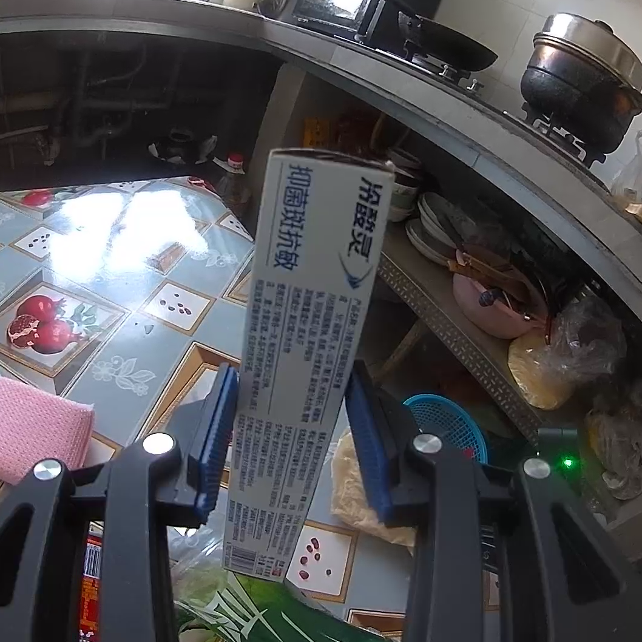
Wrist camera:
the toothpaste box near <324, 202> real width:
1.2 inches
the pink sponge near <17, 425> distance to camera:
7.9 inches
